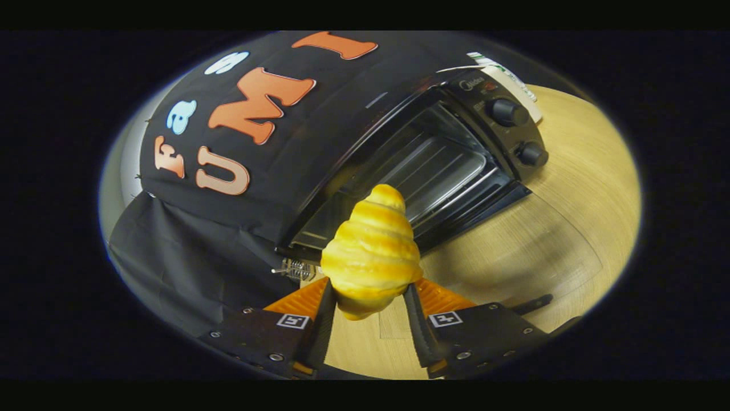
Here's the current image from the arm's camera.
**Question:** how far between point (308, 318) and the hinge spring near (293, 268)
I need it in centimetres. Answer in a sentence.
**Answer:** Going straight from point (308, 318) to the hinge spring near (293, 268) covers 62.0 cm.

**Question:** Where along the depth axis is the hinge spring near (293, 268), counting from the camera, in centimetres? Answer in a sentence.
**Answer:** The hinge spring near (293, 268) is at a depth of 61.3 cm.

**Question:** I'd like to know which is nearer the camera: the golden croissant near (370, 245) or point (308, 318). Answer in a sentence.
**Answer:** When the golden croissant near (370, 245) and point (308, 318) are compared by distance to the camera, the closer is point (308, 318).

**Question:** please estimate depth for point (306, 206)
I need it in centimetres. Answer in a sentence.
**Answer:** The camera is separated from point (306, 206) by 19.6 cm.

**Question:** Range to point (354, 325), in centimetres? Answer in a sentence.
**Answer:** The scene depth at point (354, 325) is 32.1 cm.

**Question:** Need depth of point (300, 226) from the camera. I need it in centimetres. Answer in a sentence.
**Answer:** From the viewpoint of this photo, point (300, 226) is 22.0 cm away.

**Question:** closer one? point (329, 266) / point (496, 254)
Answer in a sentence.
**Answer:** Comparing point (329, 266) with point (496, 254), the nearer to the camera is point (329, 266).

